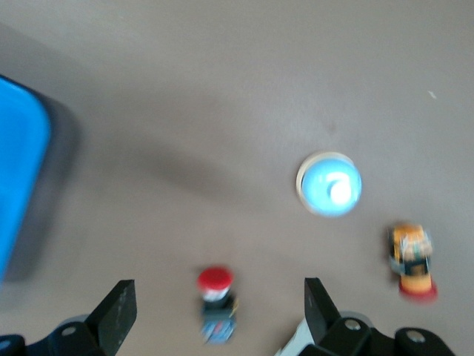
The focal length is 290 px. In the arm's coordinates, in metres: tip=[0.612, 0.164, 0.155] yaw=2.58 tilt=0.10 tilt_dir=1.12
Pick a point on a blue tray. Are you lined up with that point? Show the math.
Blue tray: pixel (18, 174)
Where the gripper would land: (225, 204)
Error right in the image ~ -0.193 m
Error up in the image ~ 0.043 m
Image right, in the arm's axes = (cos(yaw), sin(yaw)) = (cos(2.58), sin(2.58)) = (-0.846, 0.533)
Image up, in the arm's axes = (-sin(yaw), cos(yaw)) = (-0.533, -0.846)
Move = error right * image right + error up * image up = -0.193 * (-0.846, 0.533) + 0.043 * (-0.533, -0.846) = (0.140, -0.139) m
Target = tip + move = (0.612, 0.164) + (0.140, -0.139) = (0.752, 0.025) m
Length of the move = sqrt(0.140**2 + (-0.139)**2) = 0.197 m
Lined up (within 0.02 m)? 0.197 >= 0.02, so no
